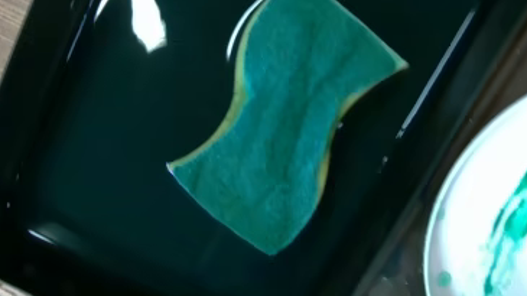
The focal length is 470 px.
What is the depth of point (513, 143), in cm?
23.6
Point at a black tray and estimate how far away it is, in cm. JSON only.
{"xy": [78, 223], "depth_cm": 25.9}
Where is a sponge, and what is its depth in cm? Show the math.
Position in the image: (315, 59)
Endpoints: (216, 219), (347, 11)
Apparent span = √((347 - 216)² + (219 - 11)²) = 246 px
Actual span ≈ 11.1 cm
Distance = focal length · actual span / apparent span = 470 · 11.1 / 246 = 21.2 cm
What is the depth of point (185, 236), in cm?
25.8
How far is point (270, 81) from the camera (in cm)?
21.2
